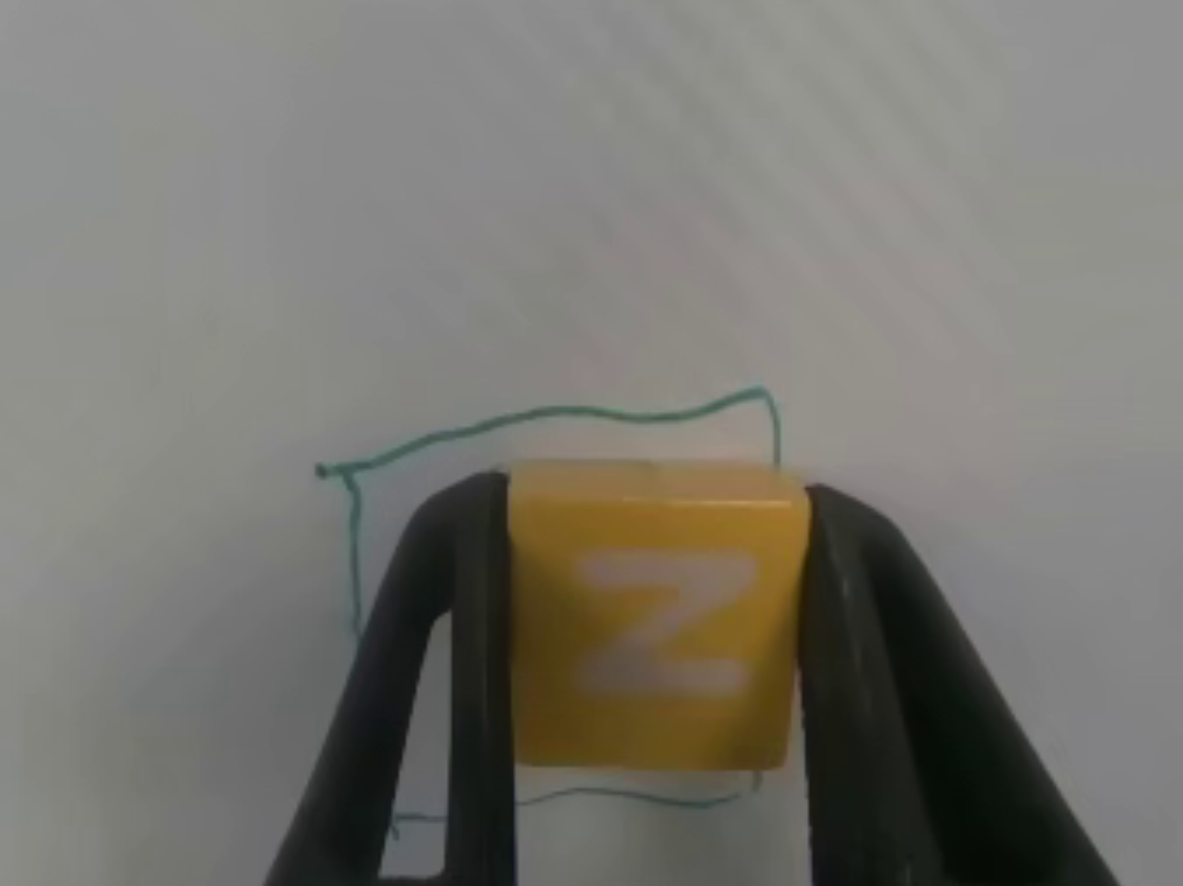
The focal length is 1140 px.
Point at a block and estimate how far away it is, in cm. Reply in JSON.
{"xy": [656, 544], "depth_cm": 11.3}
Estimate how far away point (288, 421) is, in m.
0.120
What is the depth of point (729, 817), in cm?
13.9
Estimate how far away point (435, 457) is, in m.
0.122
